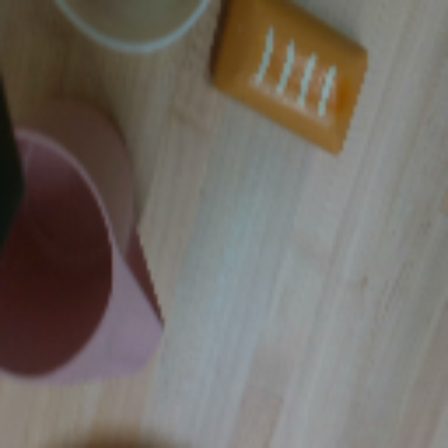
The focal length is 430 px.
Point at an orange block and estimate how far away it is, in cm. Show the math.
Location: (278, 61)
Edge pixels: (225, 28), (355, 103)
Size in pixels = √((355 - 225)² + (103 - 28)²) = 150 px
Actual size ≈ 7.8 cm
Depth = focal length × actual size / size in pixels = 430 × 7.8 / 150 = 22.4 cm
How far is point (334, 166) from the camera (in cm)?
26.3
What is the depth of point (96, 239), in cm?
25.9
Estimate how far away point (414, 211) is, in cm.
27.3
